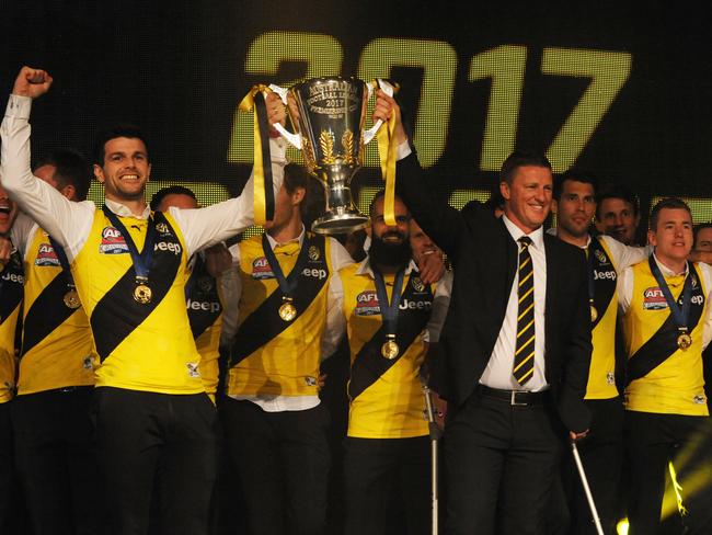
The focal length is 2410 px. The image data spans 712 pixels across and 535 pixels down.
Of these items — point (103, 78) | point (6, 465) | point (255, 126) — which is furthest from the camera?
point (103, 78)

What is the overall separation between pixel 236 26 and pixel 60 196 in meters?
3.57

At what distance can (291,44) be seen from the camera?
1173 centimetres

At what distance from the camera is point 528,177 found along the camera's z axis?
9.08 metres

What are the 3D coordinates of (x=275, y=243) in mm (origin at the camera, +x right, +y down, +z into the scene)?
(-349, -102, 10445)

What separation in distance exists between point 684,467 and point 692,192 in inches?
81.0

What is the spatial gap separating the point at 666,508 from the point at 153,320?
15.0ft

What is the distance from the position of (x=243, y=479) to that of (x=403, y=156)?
2203 millimetres

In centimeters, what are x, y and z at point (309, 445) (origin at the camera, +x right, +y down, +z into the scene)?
(-19, 74, 1000)

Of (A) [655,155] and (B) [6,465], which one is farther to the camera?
(A) [655,155]

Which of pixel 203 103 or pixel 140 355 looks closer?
pixel 140 355

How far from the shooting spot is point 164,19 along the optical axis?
1150cm

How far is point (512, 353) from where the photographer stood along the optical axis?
8.75 metres

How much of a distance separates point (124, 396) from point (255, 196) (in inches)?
31.1

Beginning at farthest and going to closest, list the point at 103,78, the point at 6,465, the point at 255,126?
the point at 103,78, the point at 6,465, the point at 255,126

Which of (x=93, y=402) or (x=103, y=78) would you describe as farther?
(x=103, y=78)

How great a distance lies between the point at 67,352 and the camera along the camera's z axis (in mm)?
9766

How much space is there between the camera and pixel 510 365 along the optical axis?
8727mm

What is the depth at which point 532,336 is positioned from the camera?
8805mm

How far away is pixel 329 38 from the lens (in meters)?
11.8

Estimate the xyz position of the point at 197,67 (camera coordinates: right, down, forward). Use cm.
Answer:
(-76, -96, 1158)

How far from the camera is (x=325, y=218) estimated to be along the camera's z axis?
24.4 feet

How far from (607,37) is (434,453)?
3.49m
